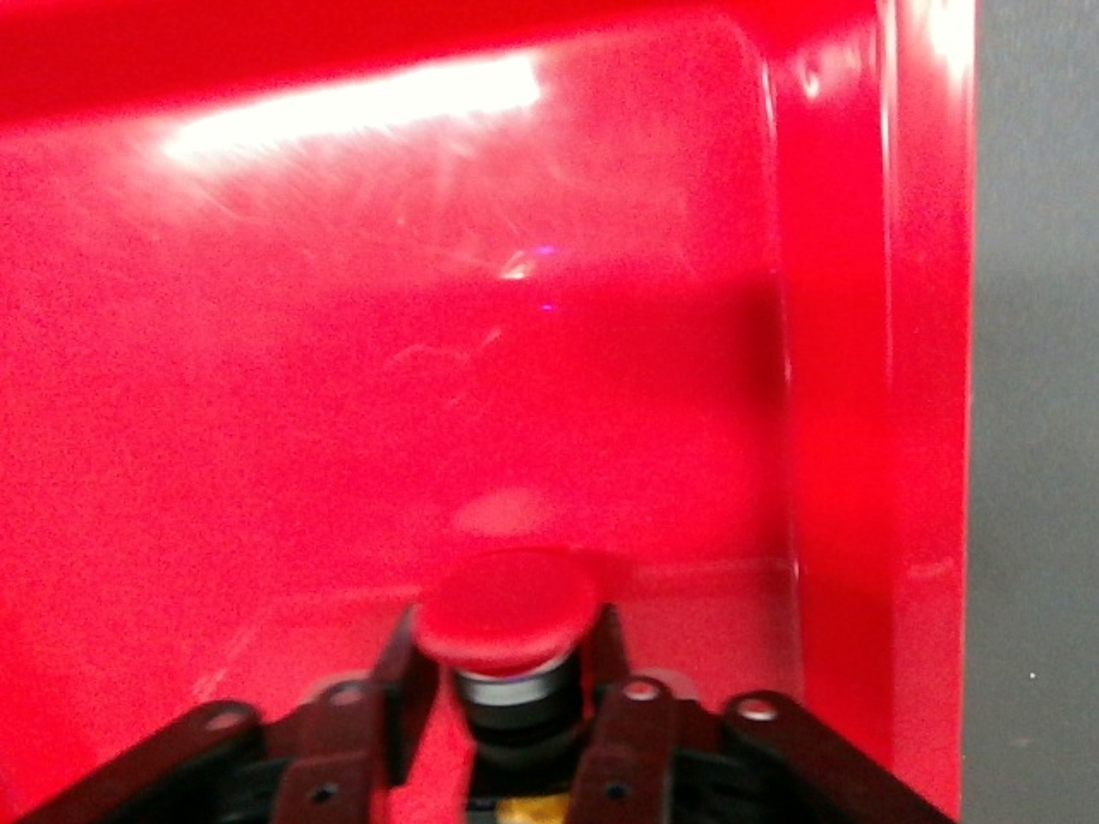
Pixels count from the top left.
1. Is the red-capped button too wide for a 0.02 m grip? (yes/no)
Yes
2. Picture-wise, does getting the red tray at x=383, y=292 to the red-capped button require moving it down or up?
Down
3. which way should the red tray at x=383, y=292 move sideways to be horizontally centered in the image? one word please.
Right
